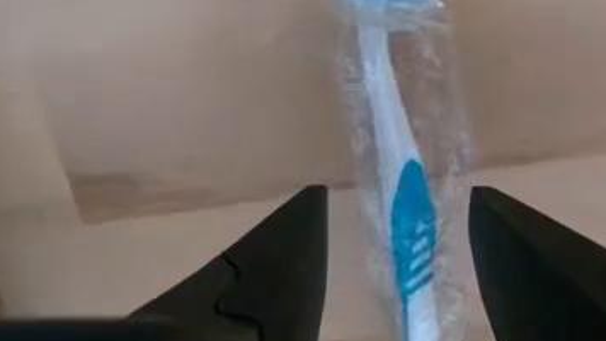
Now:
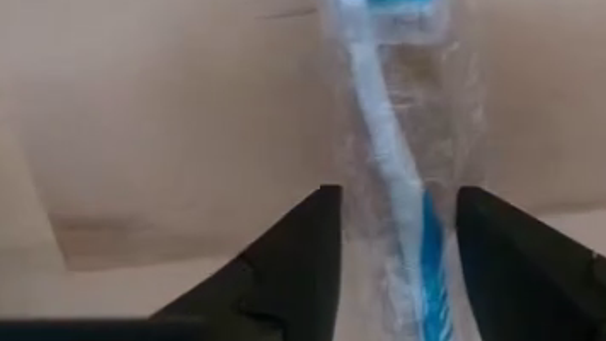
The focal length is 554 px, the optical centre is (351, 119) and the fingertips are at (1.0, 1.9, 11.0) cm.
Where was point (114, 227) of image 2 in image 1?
[127, 182]
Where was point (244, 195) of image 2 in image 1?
[244, 152]
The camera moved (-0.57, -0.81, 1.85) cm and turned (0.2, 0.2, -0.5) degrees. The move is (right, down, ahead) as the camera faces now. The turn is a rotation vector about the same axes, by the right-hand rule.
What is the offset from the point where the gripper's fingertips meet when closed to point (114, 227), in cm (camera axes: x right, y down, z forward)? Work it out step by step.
Match in image 1: (127, 182)
Lens distortion: small
With the camera's turn undone = (127, 182) rotated by (-0.2, -0.2, 0.5) degrees = (124, 182)
Parallax in y = 182 − 227 = -45 px
Pixels from centre = 182 − 119 = 63 px
Depth = (focal length × move down − pixels from centre × move ahead) ÷ parallax = (554 × (-0.81) − 63 × 1.85) ÷ (-45) = (-448.74 − 116.55) ÷ (-45) = -565.29 ÷ (-45) = 12.6 cm
Right of the camera = (x − centre x) × depth ÷ focal length = (114 − 351) × 12.6 ÷ 554 = -5.4 cm
Down from the camera = (y − centre y) × depth ÷ focal length = (227 − 119) × 12.6 ÷ 554 = 2.5 cm
Offset = (right, down, depth) − fingertips = (-5.4, 2.5, 12.6) − (1.0, 1.9, 11.0) = (-6.4, 0.6, 1.6) cm
Between the fingers? no
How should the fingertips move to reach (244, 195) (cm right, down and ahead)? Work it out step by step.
Match in image 1: (244, 152)
Lens distortion: small
With the camera's turn undone = (244, 152) rotated by (-0.2, -0.2, 0.5) degrees = (242, 153)
Parallax in y = 153 − 195 = -42 px
Pixels from centre = 153 − 119 = 34 px
Depth = (focal length × move down − pixels from centre × move ahead) ÷ parallax = (554 × (-0.81) − 34 × 1.85) ÷ (-42) = (-448.74 − 62.9) ÷ (-42) = -511.64 ÷ (-42) = 12.2 cm
Right of the camera = (x − centre x) × depth ÷ focal length = (244 − 351) × 12.2 ÷ 554 = -2.4 cm
Down from the camera = (y − centre y) × depth ÷ focal length = (195 − 119) × 12.2 ÷ 554 = 1.7 cm
Offset = (right, down, depth) − fingertips = (-2.4, 1.7, 12.2) − (1.0, 1.9, 11.0) = (-3.4, -0.2, 1.2) cm
Between the fingers? maybe
